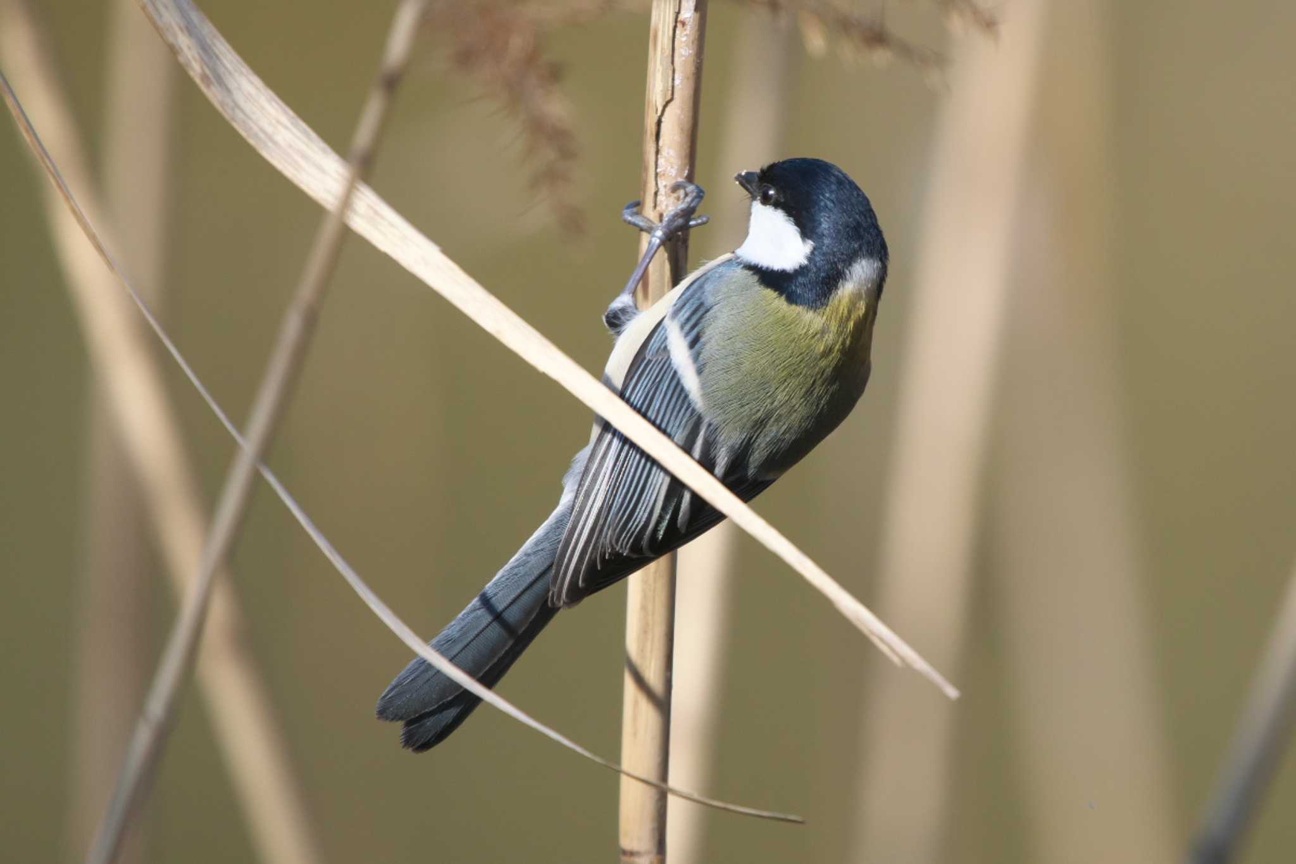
Prompt: Let me know the depth of the japanese tit.
Response: Its depth is about 12.5 inches.

Prompt: I'm checking: the spot at (922,497) further than 9 inches from the camera? True or false?
Response: true

Prompt: does the camera sit more than 18 inches from the spot at (102,575)
True or false?
Response: false

